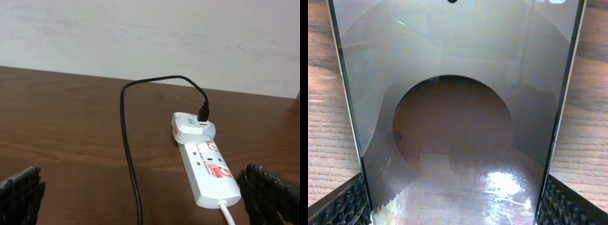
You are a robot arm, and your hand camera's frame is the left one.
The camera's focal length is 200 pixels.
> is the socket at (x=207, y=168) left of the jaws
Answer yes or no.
no
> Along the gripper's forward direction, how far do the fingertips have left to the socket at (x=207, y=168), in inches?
6.6
